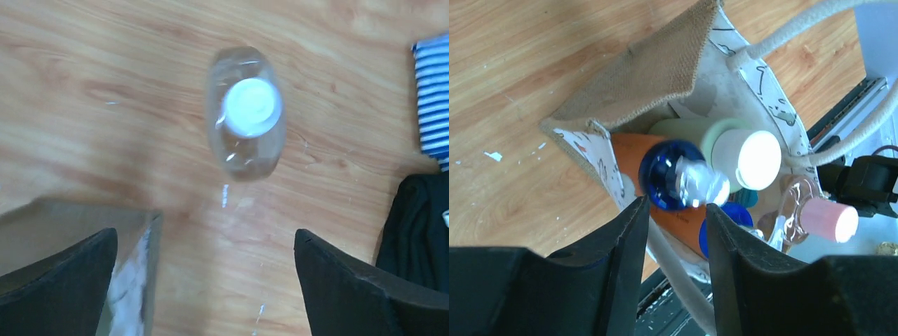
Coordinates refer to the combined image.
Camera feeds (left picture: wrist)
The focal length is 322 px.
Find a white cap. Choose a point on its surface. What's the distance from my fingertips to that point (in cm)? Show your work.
Where the fingertips would meet: at (204, 237), depth ≈ 14.9 cm
White cap: at (245, 115), depth ≈ 16.4 cm
Forward = object depth − fingertip depth = 16.4 − 14.9 = 1.5 cm
Right of the fingertips ≈ 2.1 cm
Down from the fingertips ≈ -6.1 cm
Straight-line distance = √(forward² + right² + down²) = √(1.5² + 2.1² + (-6.1)²) = 6.6 cm
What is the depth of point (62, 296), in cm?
9.7
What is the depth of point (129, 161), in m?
0.347
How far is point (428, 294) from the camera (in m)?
0.075
